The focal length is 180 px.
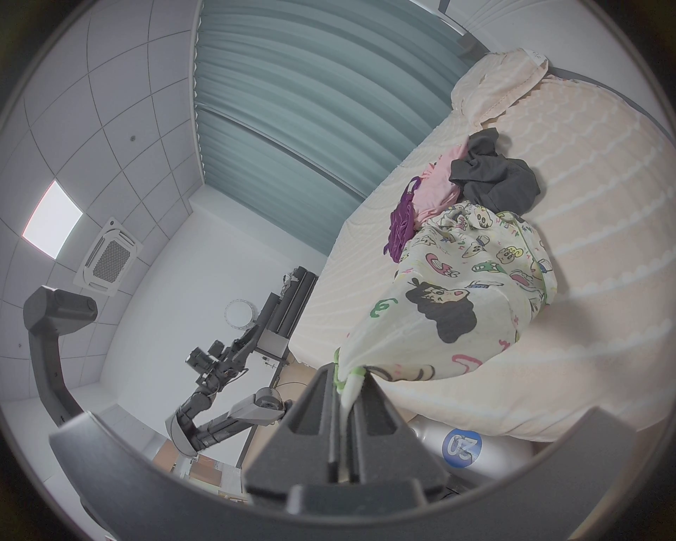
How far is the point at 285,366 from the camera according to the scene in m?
2.96

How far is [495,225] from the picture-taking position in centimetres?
25.6

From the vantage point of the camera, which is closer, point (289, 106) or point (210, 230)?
point (289, 106)

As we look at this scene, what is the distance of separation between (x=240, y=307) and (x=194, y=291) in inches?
33.88

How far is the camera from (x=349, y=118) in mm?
1289

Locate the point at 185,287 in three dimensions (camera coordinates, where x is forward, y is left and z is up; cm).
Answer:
(255.7, 259.4, -27.4)

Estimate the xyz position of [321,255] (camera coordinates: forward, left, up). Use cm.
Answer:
(334.3, 29.1, 29.4)

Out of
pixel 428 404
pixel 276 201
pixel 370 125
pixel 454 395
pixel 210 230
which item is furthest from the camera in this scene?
pixel 210 230

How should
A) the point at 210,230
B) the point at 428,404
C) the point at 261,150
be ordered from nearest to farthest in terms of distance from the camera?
1. the point at 428,404
2. the point at 261,150
3. the point at 210,230

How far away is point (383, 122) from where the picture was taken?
1219mm

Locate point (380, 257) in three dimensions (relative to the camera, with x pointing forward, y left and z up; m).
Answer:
(0.749, -0.179, 0.056)

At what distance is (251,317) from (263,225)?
161.9cm

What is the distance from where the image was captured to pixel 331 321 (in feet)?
2.84

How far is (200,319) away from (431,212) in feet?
11.21

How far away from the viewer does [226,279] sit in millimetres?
2895

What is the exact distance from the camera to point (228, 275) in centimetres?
292.6

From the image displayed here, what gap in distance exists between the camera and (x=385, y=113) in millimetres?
1150

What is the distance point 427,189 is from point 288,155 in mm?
1907

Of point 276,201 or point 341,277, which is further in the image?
point 276,201

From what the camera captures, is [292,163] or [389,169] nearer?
[389,169]

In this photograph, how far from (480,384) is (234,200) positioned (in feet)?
12.28

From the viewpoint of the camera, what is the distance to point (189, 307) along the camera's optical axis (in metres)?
2.50

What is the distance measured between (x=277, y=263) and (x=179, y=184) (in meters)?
2.19
